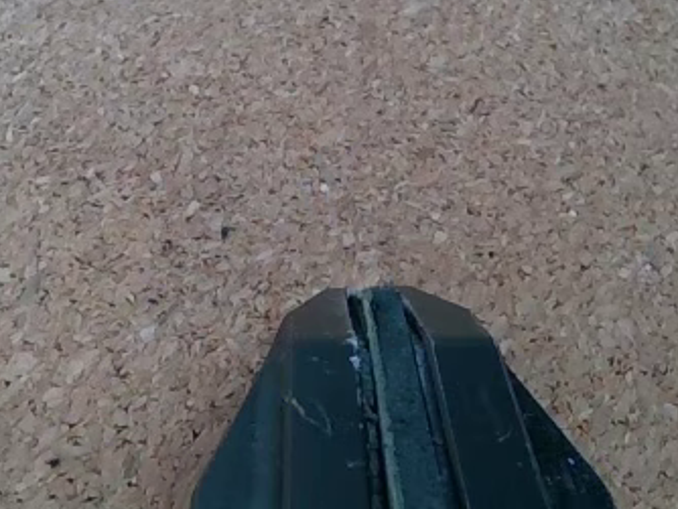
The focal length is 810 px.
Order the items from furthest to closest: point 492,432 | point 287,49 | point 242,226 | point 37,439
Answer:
1. point 287,49
2. point 242,226
3. point 37,439
4. point 492,432

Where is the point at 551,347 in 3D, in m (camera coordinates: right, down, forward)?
(0.028, 0.013, 0.109)

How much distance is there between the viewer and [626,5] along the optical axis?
0.151m

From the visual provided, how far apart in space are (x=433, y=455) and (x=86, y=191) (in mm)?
75

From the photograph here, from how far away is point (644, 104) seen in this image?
5.37 inches

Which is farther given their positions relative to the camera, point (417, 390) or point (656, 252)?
point (656, 252)

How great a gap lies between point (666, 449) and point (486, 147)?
5.3 cm

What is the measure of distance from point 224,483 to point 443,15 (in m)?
0.105

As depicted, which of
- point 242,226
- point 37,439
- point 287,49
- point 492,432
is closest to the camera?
point 492,432

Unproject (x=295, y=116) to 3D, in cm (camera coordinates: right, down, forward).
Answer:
(-0.7, -2.3, 13.1)

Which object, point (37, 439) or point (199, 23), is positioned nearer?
point (37, 439)

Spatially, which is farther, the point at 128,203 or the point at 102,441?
the point at 128,203

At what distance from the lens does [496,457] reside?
0.067m

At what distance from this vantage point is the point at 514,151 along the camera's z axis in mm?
129

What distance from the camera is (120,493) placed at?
0.094 meters

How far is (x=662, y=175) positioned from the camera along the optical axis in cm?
12.7

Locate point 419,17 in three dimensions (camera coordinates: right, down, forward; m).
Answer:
(0.014, -0.043, 0.146)

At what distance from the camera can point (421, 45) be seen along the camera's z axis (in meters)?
0.142

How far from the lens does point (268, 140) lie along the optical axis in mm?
127

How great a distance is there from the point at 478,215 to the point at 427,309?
0.109 ft

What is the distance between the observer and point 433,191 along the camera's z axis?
0.123m
